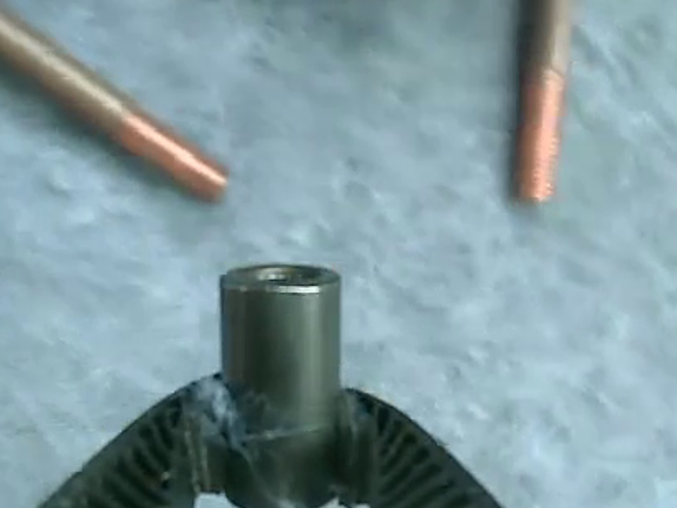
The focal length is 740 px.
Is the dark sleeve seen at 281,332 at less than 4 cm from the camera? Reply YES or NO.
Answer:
NO.
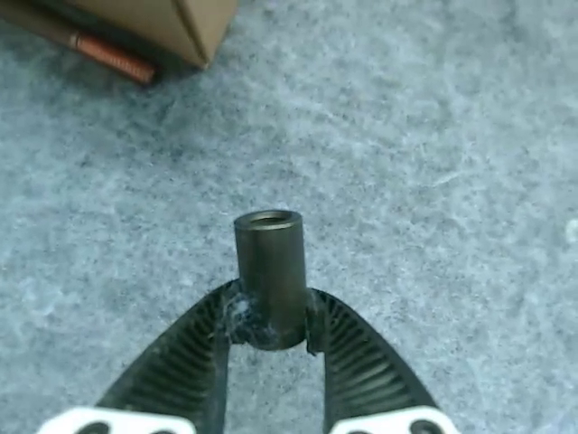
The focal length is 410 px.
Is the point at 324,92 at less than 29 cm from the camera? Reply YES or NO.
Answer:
YES.
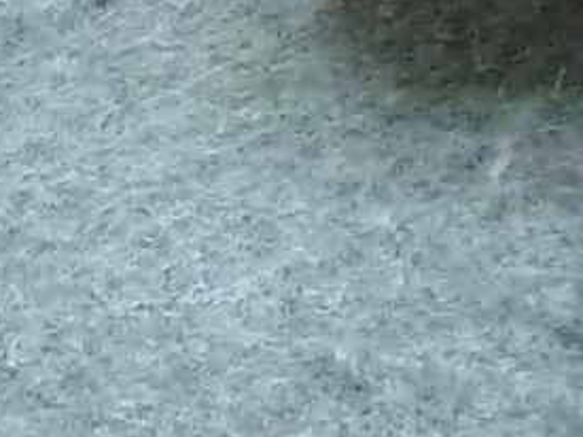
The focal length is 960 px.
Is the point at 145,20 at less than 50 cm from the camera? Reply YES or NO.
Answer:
YES.
